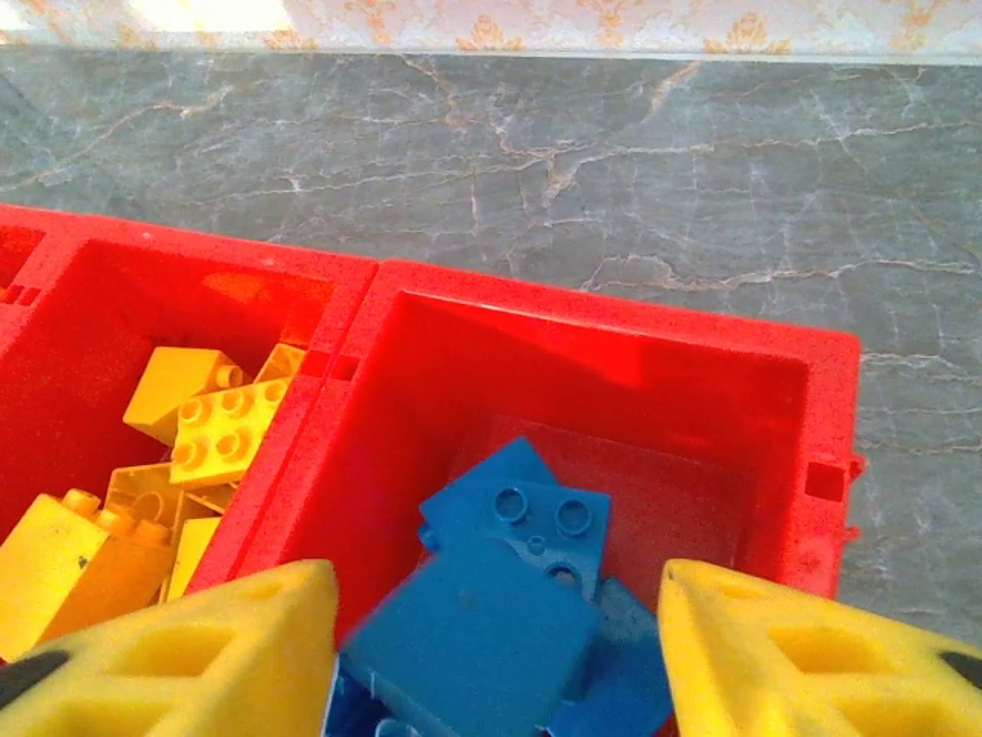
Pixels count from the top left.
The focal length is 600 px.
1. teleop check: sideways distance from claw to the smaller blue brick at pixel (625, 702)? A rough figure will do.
right 3 cm
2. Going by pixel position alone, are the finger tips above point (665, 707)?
yes
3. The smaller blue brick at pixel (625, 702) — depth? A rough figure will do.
about 14 cm
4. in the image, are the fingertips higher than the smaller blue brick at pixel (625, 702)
yes
